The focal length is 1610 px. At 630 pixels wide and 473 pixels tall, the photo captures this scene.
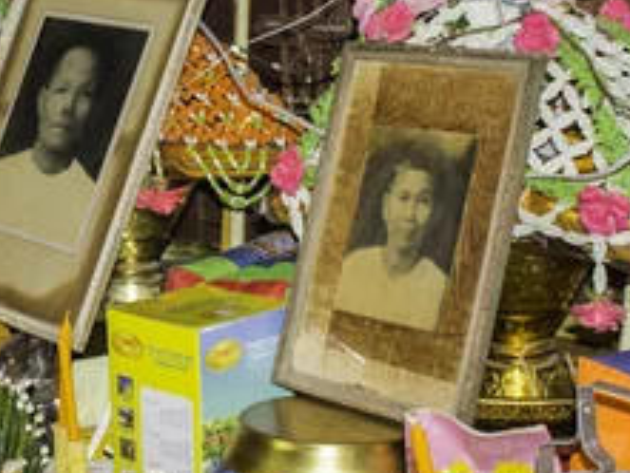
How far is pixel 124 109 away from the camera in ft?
6.64

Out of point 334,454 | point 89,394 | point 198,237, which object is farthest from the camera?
point 198,237

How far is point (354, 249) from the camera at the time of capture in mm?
1721

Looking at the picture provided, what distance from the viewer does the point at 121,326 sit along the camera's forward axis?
1.71 metres

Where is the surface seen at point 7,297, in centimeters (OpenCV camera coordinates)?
(-39, 8, 202)

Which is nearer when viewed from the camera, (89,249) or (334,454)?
(334,454)

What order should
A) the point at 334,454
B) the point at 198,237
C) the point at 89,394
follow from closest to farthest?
the point at 334,454
the point at 89,394
the point at 198,237

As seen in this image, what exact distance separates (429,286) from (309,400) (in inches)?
6.7

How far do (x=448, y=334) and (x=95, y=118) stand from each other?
64 cm

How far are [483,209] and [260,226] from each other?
3.68 feet

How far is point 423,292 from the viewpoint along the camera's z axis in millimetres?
1655

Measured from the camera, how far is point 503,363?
173 centimetres

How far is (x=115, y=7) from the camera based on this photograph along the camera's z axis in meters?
2.10

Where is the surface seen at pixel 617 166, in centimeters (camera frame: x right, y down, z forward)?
(28, -7, 155)

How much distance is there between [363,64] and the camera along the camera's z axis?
1.77 metres

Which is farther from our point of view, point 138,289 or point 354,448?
point 138,289

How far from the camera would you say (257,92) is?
213 cm

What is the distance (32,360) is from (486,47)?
26.9 inches

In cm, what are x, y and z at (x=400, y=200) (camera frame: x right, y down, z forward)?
(9, -4, 169)

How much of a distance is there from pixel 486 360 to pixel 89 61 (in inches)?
29.2

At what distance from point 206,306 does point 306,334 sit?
12cm

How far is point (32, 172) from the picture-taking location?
82.4 inches
